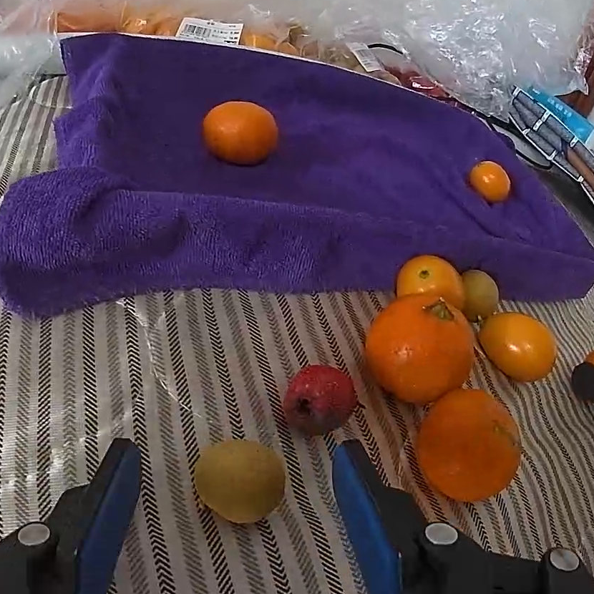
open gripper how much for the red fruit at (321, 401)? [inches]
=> 0.9 in
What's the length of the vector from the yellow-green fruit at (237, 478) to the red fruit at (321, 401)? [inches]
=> 1.5 in
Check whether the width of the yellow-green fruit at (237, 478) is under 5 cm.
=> yes
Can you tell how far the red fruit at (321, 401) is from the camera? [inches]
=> 5.3 in
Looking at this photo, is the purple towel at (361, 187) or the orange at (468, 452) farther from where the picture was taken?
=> the purple towel
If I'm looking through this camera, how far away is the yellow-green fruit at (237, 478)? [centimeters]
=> 11.5 cm
